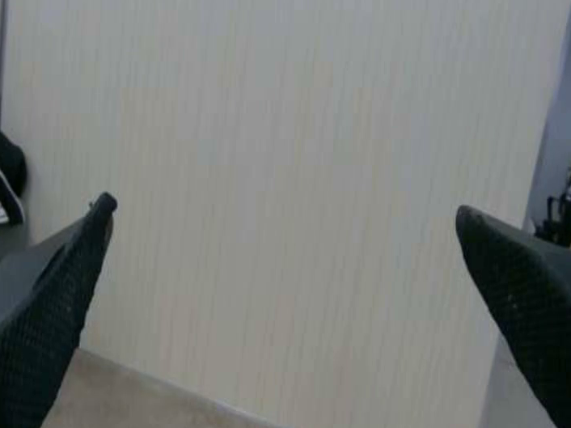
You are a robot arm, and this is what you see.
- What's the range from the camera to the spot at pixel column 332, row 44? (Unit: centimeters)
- Its depth is about 89.8 cm.
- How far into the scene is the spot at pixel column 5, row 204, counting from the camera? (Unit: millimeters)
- Roughly 920 mm from the viewpoint.
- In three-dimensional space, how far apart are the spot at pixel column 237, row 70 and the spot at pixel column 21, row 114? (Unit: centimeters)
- They're about 59.5 cm apart.
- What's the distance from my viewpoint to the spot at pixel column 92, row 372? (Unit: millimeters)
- Looks like 984 mm.
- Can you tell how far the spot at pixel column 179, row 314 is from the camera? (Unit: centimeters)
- 100.0 cm, roughly.
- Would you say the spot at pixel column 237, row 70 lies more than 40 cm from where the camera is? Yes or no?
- Yes.
